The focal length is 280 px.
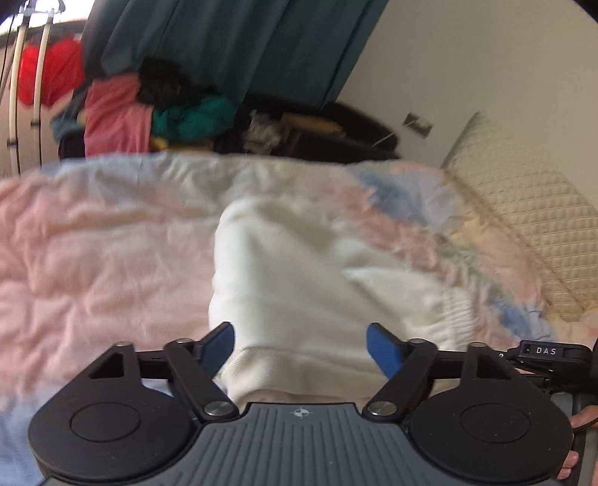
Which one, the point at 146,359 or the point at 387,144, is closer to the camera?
the point at 146,359

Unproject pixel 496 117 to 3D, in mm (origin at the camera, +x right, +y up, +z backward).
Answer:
(923, 670, -954)

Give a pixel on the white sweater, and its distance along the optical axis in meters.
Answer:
(283, 283), 0.273 meters

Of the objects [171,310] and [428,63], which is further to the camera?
[428,63]

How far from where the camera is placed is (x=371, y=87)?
1.474m

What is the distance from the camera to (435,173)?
845mm

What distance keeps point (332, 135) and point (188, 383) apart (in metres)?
1.139

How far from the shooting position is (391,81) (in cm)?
135.2

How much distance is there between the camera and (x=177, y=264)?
1.047 ft

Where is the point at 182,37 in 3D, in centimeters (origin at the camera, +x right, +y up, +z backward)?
(-57.6, 106.9, -93.3)

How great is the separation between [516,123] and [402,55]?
0.798 meters

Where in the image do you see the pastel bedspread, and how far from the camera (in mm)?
(93, 254), 266 mm

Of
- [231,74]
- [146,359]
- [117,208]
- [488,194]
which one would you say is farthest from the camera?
[231,74]

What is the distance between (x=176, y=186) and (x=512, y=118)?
1.385 m

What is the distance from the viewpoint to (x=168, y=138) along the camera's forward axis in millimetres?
852

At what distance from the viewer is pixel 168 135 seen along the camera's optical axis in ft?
2.784

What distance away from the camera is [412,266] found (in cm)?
55.7

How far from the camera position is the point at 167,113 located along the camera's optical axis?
86.8 cm

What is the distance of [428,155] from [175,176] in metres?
1.287
